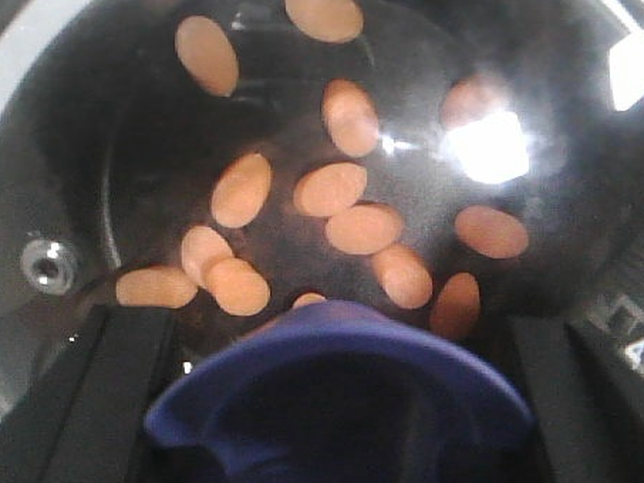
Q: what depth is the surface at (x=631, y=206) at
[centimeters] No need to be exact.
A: 24 cm
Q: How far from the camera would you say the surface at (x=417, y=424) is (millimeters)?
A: 92 mm
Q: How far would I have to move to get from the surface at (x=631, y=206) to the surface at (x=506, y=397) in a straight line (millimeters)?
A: 172 mm
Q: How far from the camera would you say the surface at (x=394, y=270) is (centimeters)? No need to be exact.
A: 25 cm
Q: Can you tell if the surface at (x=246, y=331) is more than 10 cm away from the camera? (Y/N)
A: Y
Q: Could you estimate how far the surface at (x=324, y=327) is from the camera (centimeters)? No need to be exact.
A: 9 cm
